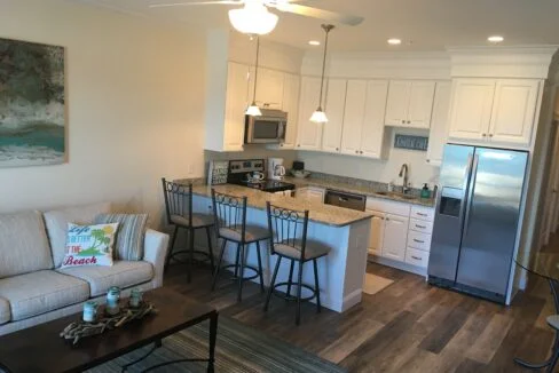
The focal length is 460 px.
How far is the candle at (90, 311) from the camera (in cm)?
261.7
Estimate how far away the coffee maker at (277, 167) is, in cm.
612.5
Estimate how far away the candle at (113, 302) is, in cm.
273.2
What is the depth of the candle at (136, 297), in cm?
283.8
